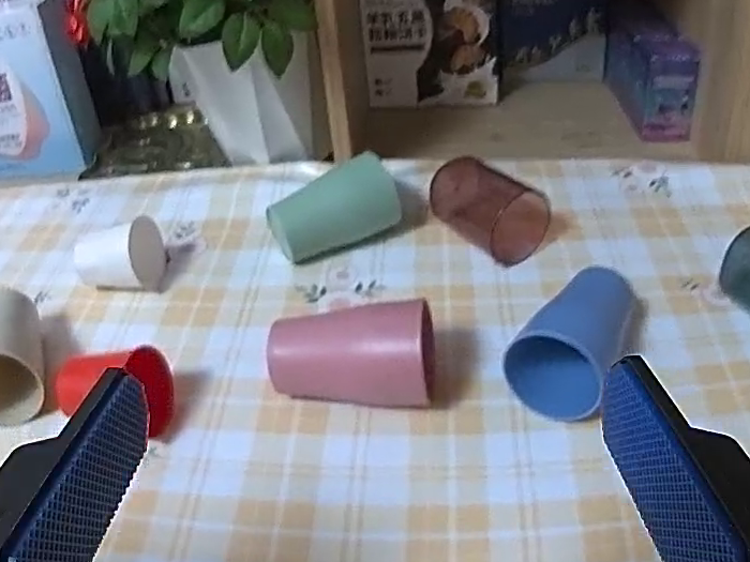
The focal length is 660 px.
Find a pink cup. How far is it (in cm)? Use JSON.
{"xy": [353, 354], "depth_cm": 41.5}
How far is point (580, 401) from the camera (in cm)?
41.5
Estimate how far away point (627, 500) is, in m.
0.358
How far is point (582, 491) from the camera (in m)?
0.368
